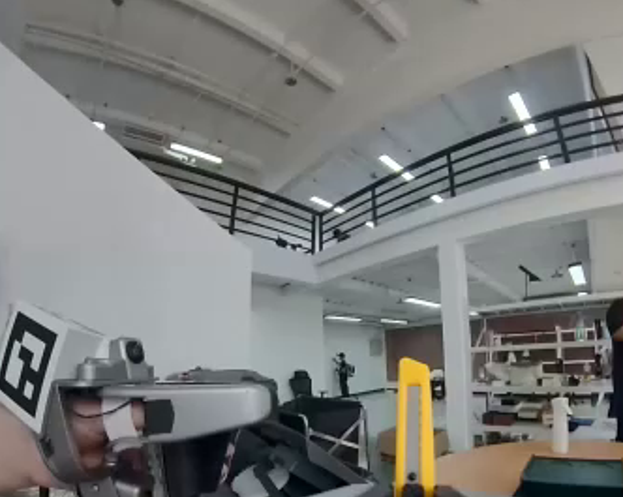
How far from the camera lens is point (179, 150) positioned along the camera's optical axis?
6.504 metres

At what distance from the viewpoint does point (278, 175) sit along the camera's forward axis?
679.9 centimetres

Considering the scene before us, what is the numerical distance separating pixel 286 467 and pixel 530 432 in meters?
2.534

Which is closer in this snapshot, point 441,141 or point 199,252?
point 199,252

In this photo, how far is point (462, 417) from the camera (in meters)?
2.169

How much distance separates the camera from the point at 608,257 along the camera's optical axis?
280.2 centimetres

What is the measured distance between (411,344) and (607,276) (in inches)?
164.52

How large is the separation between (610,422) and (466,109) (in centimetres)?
560.4

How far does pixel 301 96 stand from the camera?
6025 mm

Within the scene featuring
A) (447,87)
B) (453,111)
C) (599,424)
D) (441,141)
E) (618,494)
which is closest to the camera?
(618,494)

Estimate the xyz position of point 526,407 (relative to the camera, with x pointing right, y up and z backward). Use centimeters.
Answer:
(211.5, -153.2, -197.0)

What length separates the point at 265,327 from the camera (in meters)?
5.076

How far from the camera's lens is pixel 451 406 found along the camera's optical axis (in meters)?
2.302

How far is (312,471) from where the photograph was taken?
61.8 centimetres

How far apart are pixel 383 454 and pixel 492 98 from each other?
19.401 ft

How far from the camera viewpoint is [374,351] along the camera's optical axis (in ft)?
19.218

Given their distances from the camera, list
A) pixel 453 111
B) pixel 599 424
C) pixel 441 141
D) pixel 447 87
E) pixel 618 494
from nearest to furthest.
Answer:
pixel 618 494 < pixel 599 424 < pixel 447 87 < pixel 453 111 < pixel 441 141

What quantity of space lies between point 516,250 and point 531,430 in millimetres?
2540

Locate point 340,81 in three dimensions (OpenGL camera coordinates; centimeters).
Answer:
(38.1, 325.8, -561.0)

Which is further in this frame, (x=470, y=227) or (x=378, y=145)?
(x=378, y=145)

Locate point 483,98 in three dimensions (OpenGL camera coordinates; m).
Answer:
(2.784, 2.932, -4.548)

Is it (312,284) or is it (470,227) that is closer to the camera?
(470,227)

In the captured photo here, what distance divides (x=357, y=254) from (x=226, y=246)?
2.027 m
